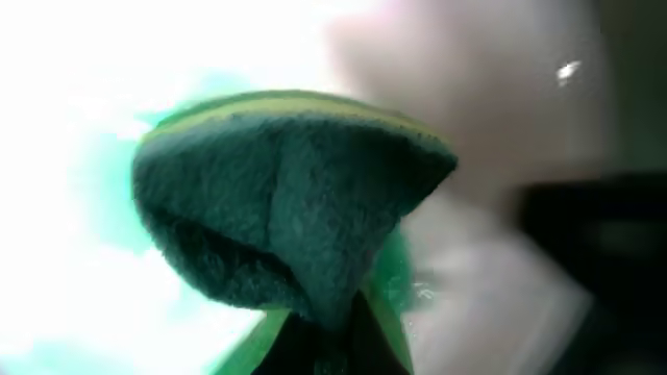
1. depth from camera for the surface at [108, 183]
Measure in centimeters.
About 8.9 centimeters
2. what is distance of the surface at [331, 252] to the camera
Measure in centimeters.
About 7.9 centimeters
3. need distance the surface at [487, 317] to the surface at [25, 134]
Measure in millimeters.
About 161 millimeters
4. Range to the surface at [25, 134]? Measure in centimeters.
About 8.2 centimeters
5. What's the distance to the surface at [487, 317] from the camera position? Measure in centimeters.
About 13.6 centimeters
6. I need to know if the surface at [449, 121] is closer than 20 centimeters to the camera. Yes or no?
Yes
